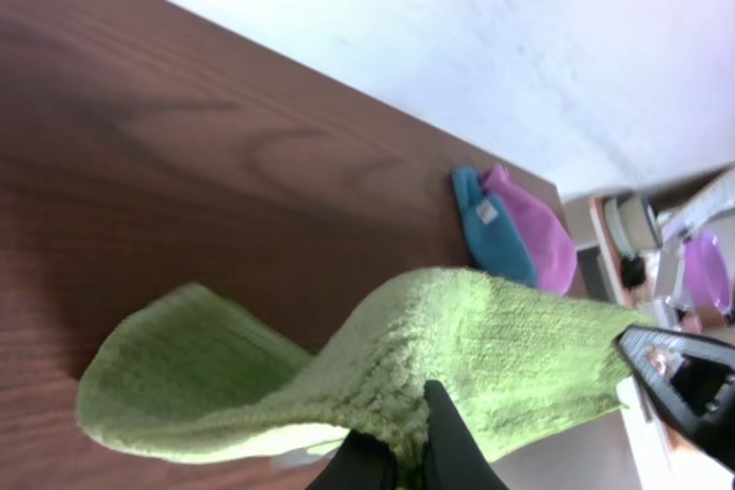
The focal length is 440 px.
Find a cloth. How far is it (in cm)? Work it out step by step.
Pixel: (203, 392)
Endpoints: (79, 392), (616, 355)
Apparent size = √((616 - 79)² + (392 - 355)²) = 538 px
Actual size ≈ 29.1 cm
Distance from the camera = focal length × actual size / apparent size = 440 × 29.1 / 538 = 23.8 cm
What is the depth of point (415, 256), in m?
0.456
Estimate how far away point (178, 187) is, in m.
0.267
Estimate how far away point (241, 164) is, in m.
0.311
